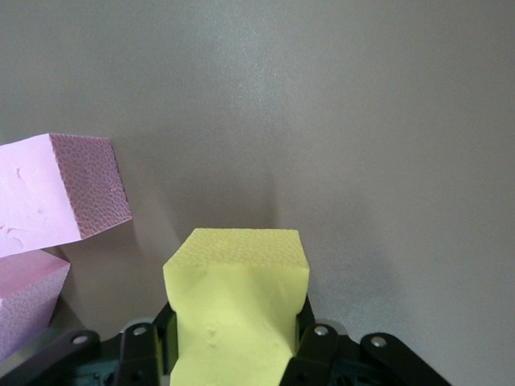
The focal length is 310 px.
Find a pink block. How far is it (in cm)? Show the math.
Location: (63, 193)
Edge pixels: (44, 134), (67, 242)
Apparent size = √((67 − 44)² + (242 − 134)²) = 110 px
Real size ≈ 5.9 cm
Distance = focal length × real size / apparent size = 310 × 5.9 / 110 = 16.6 cm
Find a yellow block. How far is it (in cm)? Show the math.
Location: (236, 281)
Edge pixels: (172, 307), (301, 307)
Apparent size = 301 − 172 = 129 px
Real size ≈ 5.2 cm
Distance = focal length × real size / apparent size = 310 × 5.2 / 129 = 12.5 cm
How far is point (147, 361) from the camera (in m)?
0.090
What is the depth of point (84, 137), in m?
0.192
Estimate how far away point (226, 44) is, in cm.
20.7
